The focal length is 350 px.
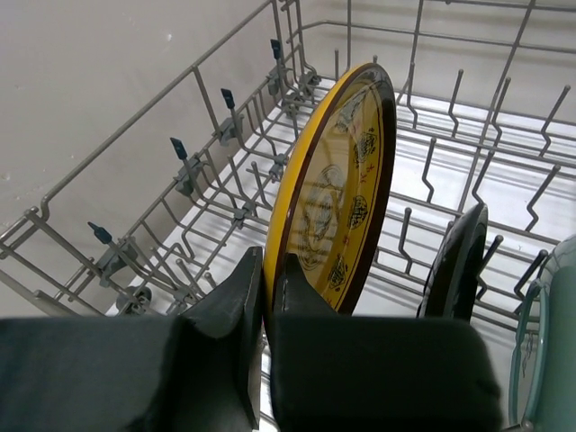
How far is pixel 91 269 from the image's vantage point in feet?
0.941

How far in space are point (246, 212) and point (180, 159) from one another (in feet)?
0.269

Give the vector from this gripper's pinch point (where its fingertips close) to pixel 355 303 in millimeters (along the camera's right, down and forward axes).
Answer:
(50, 38, 80)

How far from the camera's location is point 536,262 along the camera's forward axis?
0.731 feet

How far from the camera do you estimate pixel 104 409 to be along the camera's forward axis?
0.094 feet

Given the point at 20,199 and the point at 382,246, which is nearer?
the point at 20,199

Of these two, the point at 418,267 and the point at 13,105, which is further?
the point at 418,267

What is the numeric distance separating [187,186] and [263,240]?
0.098 metres

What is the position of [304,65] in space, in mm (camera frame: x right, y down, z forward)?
(23, -217, 497)

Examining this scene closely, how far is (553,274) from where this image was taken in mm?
186

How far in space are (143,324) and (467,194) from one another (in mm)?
412

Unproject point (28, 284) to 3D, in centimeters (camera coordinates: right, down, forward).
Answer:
(-19.0, 4.8, 25.5)

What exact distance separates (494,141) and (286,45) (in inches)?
11.03

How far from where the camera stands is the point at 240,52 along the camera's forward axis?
0.384 meters

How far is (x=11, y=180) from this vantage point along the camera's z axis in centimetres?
24.8

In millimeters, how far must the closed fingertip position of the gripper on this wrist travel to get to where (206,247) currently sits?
246

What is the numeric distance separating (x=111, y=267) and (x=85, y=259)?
0.023 meters

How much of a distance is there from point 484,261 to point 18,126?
335mm

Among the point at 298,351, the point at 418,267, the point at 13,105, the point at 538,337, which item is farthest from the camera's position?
the point at 418,267

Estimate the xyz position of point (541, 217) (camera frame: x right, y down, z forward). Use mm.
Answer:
(260, -2, 359)

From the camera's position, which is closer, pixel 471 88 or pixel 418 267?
pixel 418 267

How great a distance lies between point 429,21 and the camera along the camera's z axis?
409 millimetres

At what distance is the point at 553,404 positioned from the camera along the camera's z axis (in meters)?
0.151

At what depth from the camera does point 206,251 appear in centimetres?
38.0

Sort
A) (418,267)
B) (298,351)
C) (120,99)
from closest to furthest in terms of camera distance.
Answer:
(298,351), (120,99), (418,267)

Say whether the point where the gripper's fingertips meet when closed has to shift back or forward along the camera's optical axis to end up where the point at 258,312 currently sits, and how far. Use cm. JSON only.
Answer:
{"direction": "back", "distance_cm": 5.1}

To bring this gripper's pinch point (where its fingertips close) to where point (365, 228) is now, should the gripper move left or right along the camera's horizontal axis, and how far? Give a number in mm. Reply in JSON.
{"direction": "right", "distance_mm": 56}
